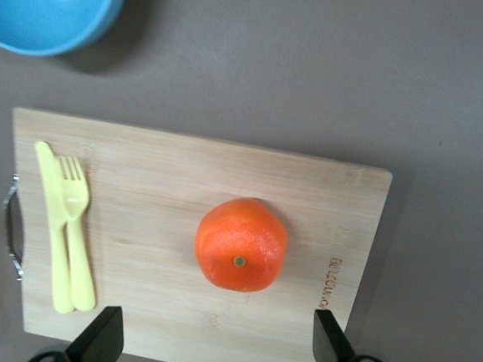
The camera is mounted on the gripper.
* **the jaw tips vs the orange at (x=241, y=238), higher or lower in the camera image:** lower
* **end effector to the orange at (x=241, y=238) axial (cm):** 8.0
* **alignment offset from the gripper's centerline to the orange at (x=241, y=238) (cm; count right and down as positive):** [1.2, -3.0]
